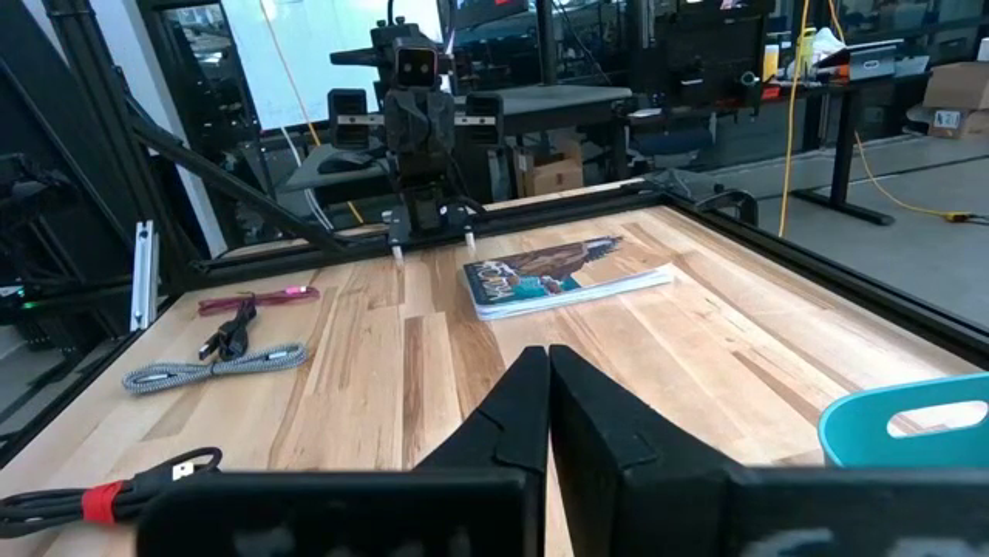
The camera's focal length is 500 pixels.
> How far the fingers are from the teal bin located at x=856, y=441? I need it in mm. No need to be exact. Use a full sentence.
The teal bin lies roughly 214 mm from the fingertips.
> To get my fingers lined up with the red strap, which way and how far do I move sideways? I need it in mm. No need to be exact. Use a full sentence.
The side offset from the fingertips to the red strap works out to 261 mm left.
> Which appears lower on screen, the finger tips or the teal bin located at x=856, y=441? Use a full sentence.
In the image, the teal bin located at x=856, y=441 appears lower than the finger tips.
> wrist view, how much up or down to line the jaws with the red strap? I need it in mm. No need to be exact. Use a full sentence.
On the wrist cam picture, the red strap is away from where the fingers aim, vertically, by 177 mm down.
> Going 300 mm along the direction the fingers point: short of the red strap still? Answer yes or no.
no
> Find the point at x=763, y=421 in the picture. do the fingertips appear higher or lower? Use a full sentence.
In the picture, the fingertips appear higher than the point at x=763, y=421.
